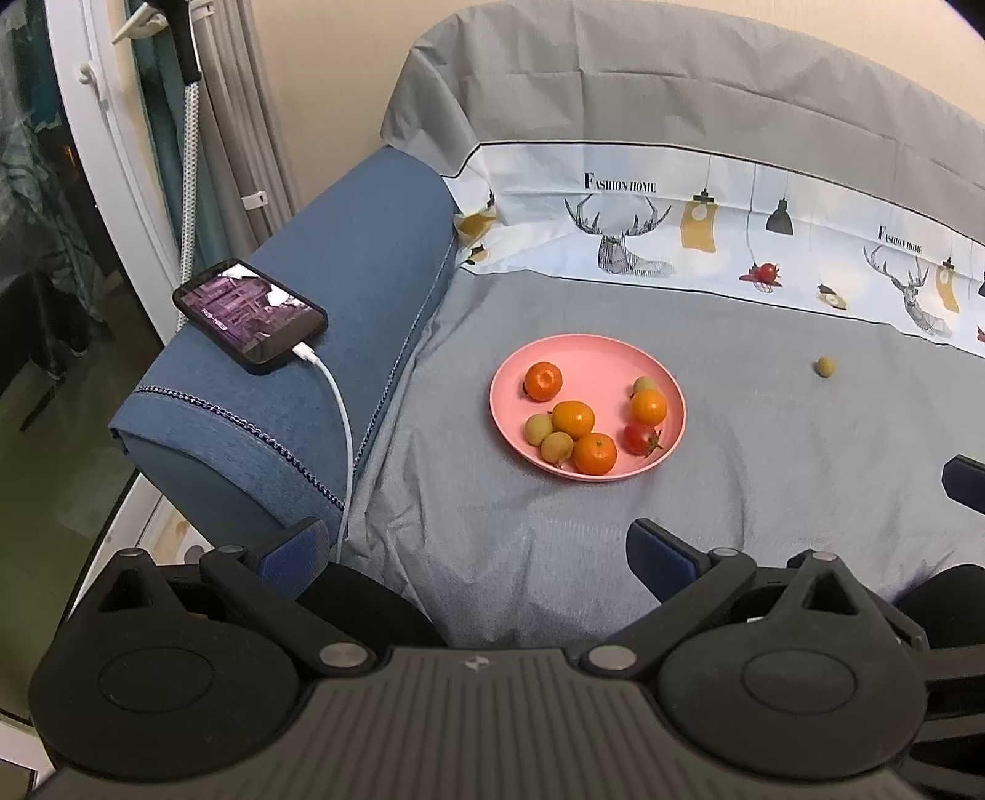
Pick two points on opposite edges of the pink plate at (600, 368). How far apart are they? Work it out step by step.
Real size ~ 20.2 cm
Opposite edges: (492, 384), (683, 431)
Apparent size = sqrt((683 - 492)**2 + (431 - 384)**2) = 197 px
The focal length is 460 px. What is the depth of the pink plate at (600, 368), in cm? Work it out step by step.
Distance = focal length * real size / apparent size = 460 * 20.2 / 197 = 47.2 cm
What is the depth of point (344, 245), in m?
0.450
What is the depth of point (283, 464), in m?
0.295
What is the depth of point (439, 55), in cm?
59.2
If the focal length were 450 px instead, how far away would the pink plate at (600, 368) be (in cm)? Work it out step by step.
Distance = focal length * real size / apparent size = 450 * 20.2 / 197 = 46.1 cm
